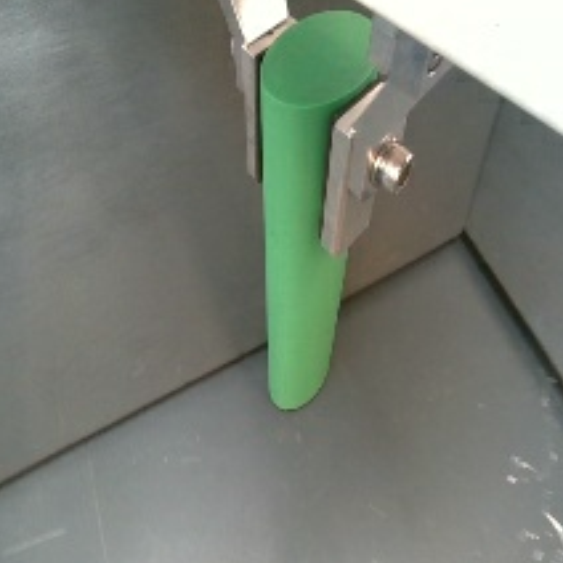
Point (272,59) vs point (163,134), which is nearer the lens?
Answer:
Comparing point (272,59) with point (163,134), the nearer to the camera is point (272,59).
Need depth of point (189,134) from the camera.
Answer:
Point (189,134) is at a depth of 21.0 centimetres.
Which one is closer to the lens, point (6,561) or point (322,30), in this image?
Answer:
From the camera's viewpoint, the closer of point (6,561) and point (322,30) is point (322,30).
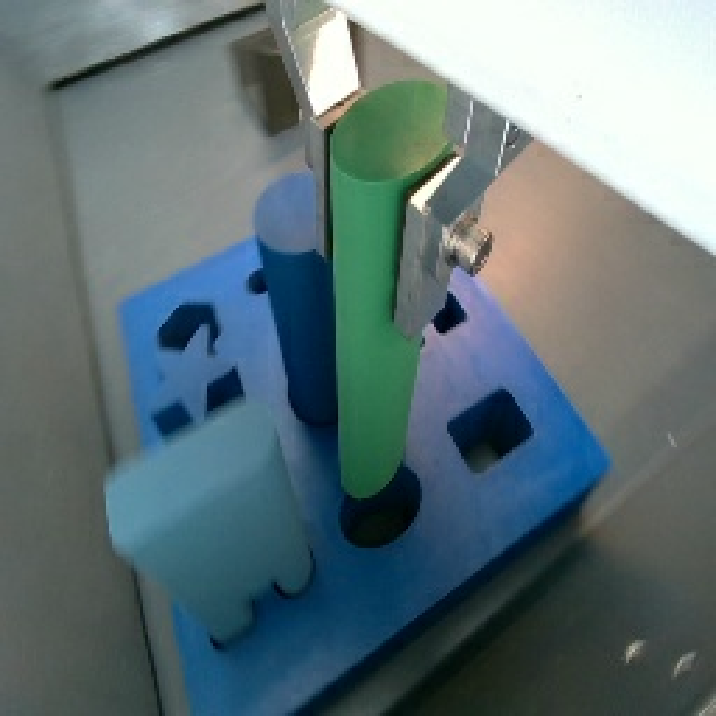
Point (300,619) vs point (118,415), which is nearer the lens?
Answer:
Comparing point (300,619) with point (118,415), the nearer to the camera is point (300,619).
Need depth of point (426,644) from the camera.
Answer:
Point (426,644) is at a depth of 24.3 centimetres.
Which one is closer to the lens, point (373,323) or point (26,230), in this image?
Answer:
From the camera's viewpoint, the closer of point (373,323) and point (26,230) is point (373,323).
